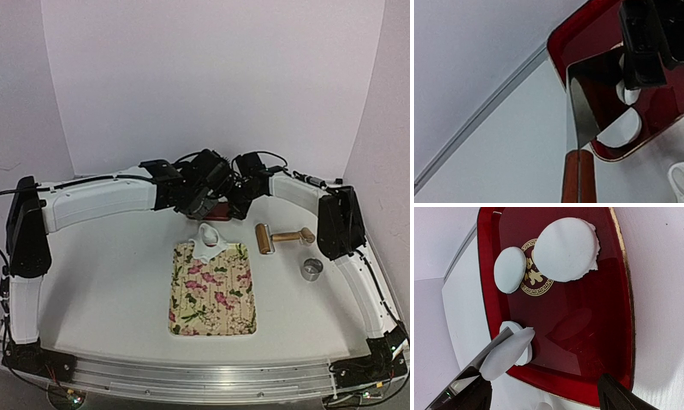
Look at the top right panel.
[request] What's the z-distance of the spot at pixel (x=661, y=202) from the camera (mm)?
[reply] Its depth is about 275 millimetres.
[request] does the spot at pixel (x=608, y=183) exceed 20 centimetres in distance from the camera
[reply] Yes.
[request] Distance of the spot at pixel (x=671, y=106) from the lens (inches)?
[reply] The depth is 11.9 inches.
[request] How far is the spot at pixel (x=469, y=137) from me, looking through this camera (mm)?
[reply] It's roughly 533 millimetres from the lens.
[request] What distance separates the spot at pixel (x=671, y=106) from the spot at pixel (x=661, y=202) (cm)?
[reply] Just about 10.4 centimetres.
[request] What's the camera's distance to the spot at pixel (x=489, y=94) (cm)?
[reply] Close to 56.1 centimetres.
